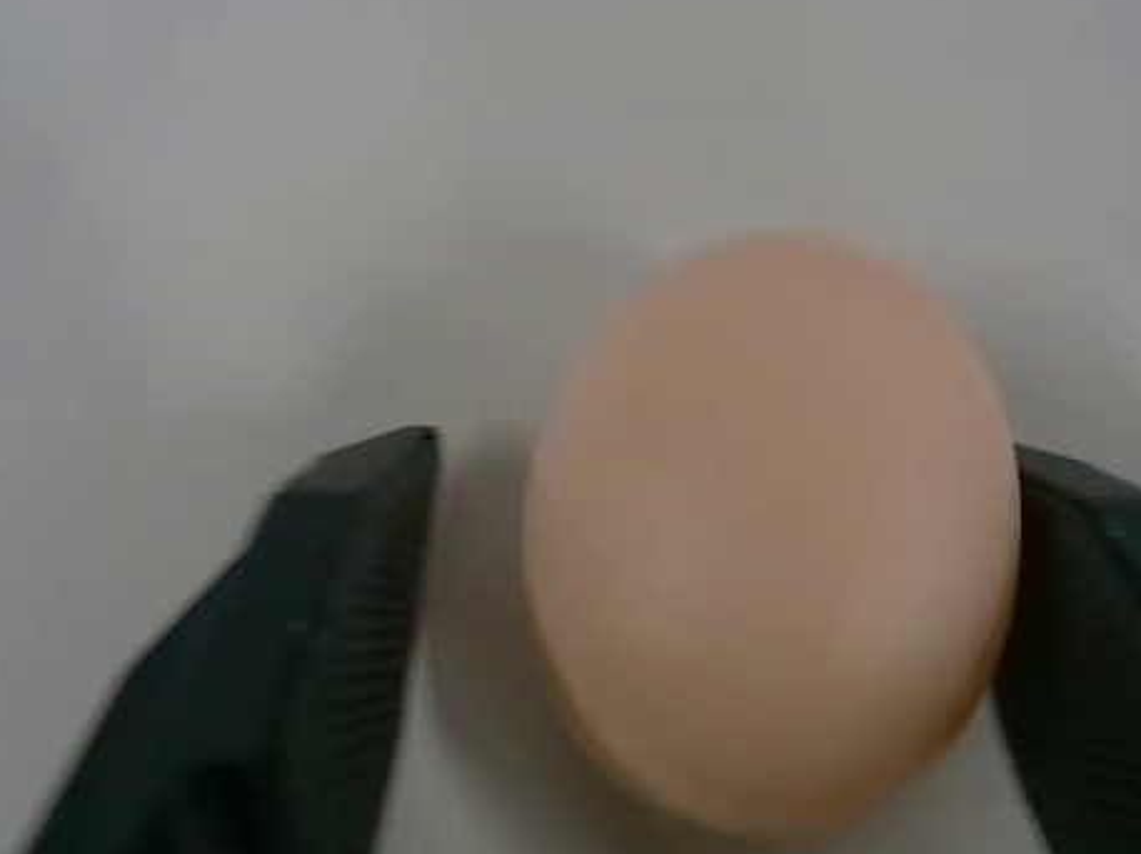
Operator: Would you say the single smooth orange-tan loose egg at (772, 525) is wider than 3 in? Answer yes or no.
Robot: no
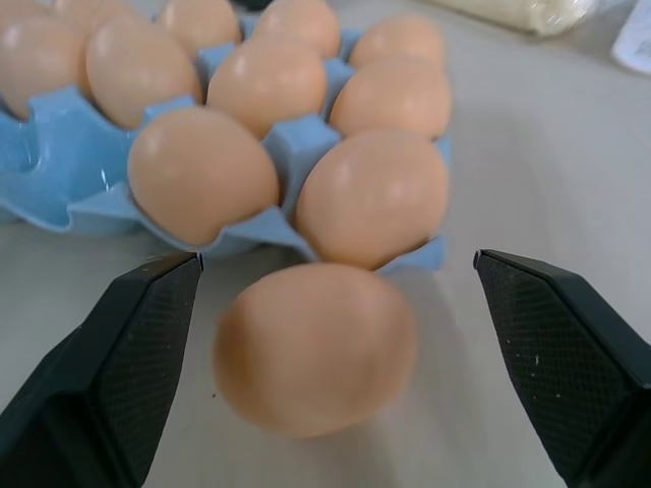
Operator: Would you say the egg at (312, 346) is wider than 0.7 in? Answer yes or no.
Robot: yes
